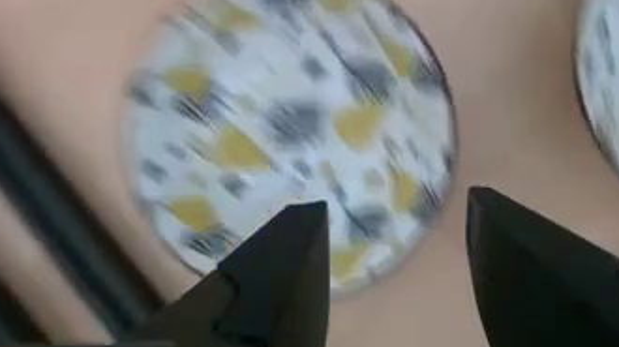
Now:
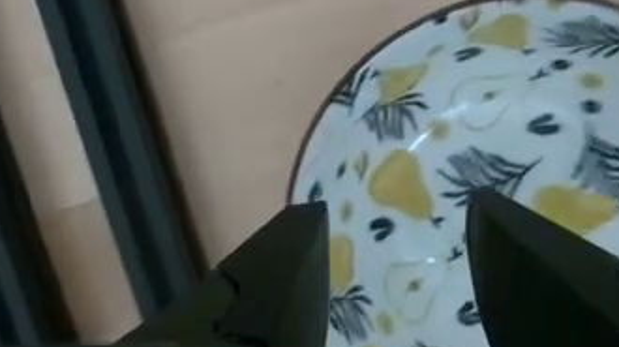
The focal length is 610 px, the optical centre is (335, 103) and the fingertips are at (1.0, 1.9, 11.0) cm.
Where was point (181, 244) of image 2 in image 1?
[101, 249]
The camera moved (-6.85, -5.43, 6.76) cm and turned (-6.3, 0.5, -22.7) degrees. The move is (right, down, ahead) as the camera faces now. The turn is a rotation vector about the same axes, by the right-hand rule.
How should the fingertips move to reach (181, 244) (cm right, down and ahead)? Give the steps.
Same point in image 1: (101, 249)
Lens distortion: small
Without the rotation = (101, 249) rotated by (6.3, -0.5, 22.7) degrees = (73, 81)
Parallax in y = 81 - 244 = -163 px
Pixels from centre = 81 - 103 = -22 px
Depth = (focal length · move down - pixels from centre · move ahead) / parallax = (610 · (-5.43) - (-22) · 6.76) / (-163) = (-3312.3 - (-148.72)) / (-163) = -3163.58 / (-163) = 19.4 cm
Right of the camera = (x - centre x) · depth / focal length = (181 - 335) · 19.4 / 610 = -4.9 cm
Down from the camera = (y - centre y) · depth / focal length = (244 - 103) · 19.4 / 610 = 4.5 cm
Offset = (right, down, depth) - fingertips = (-4.9, 4.5, 19.4) - (1.0, 1.9, 11.0) = (-5.9, 2.6, 8.4) cm
If I closed now, would that point be between the fingertips? no
